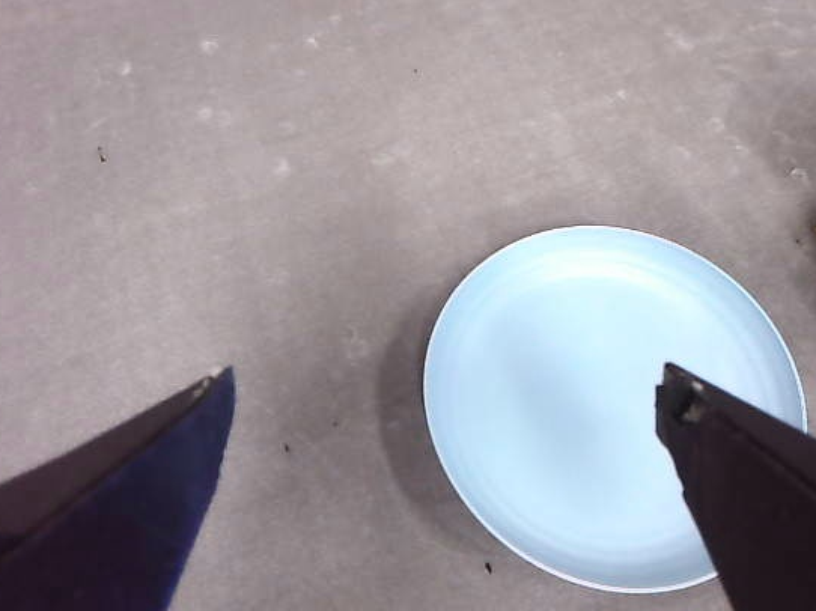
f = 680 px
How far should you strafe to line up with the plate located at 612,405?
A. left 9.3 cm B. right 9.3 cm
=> B
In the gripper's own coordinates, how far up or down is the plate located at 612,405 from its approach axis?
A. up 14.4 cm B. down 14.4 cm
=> B
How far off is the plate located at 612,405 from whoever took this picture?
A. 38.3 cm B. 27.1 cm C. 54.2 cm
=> A
